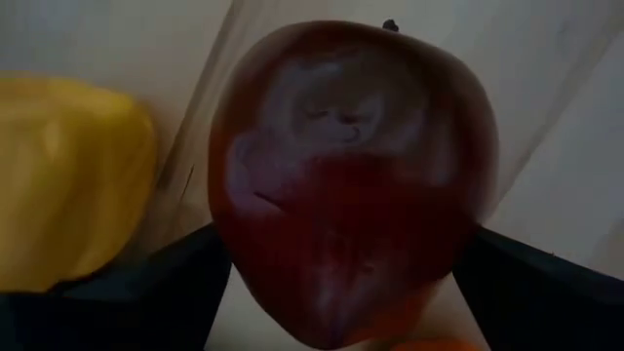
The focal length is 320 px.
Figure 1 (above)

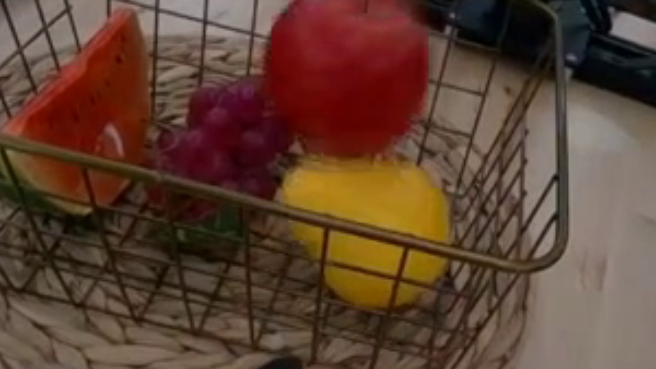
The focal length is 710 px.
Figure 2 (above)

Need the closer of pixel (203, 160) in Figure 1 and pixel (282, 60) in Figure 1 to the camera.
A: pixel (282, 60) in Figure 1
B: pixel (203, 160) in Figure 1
A
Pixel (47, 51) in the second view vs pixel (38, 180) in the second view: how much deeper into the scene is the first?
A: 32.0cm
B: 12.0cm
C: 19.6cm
C
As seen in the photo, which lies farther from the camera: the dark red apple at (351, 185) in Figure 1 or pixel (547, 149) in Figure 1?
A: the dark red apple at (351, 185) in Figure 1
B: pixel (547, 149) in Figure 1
B
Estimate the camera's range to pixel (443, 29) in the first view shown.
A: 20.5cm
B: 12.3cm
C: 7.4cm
B
